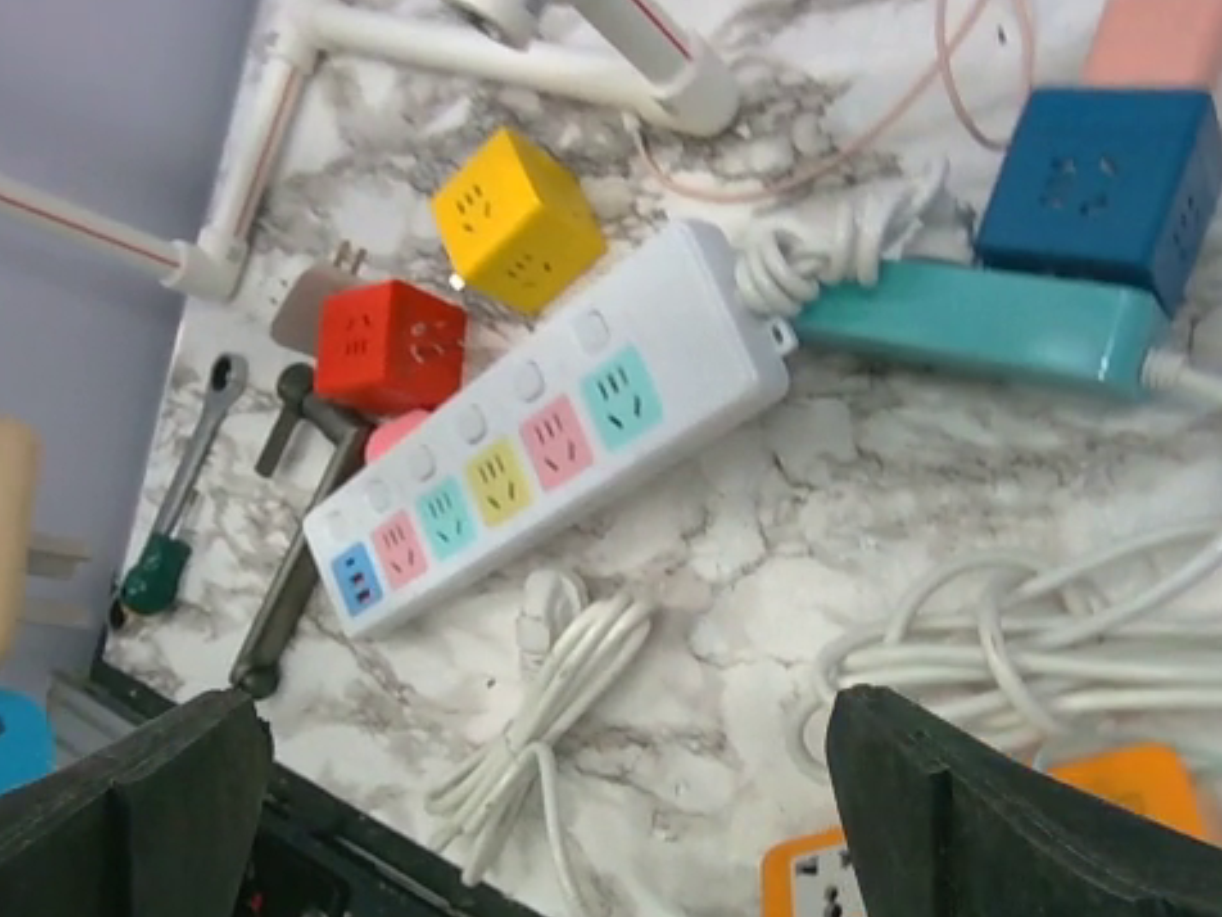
Hey, can you tell me if the blue cube near column 1112, row 170 is wider than 4 cm? Reply YES or NO.

YES

Tell me which way the blue cube near column 1112, row 170 should move sideways to be centred in the frame.

left

